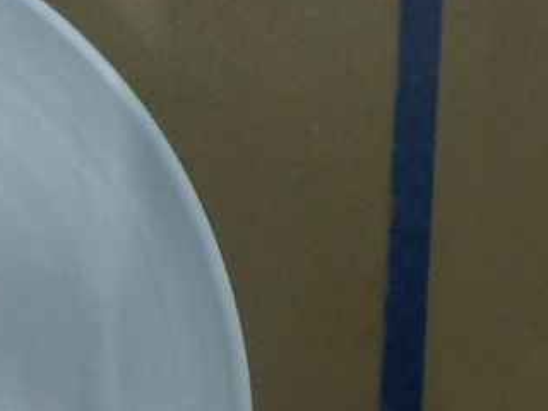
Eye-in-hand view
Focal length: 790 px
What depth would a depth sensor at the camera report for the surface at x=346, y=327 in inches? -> approx. 7.4 inches
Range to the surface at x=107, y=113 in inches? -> approx. 6.5 inches
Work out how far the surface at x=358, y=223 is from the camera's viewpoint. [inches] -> approx. 7.4 inches
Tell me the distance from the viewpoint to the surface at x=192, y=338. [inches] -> approx. 6.7 inches
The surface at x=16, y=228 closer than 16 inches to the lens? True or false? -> true
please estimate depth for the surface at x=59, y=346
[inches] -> approx. 7.1 inches
